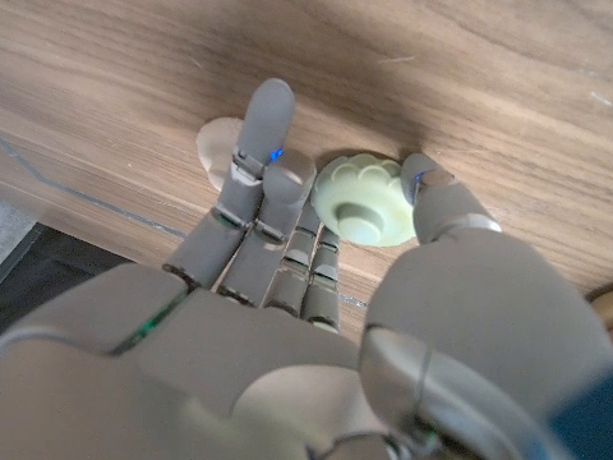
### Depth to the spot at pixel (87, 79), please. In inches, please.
6.7 in.

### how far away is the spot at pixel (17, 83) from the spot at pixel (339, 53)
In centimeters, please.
23.1 cm.

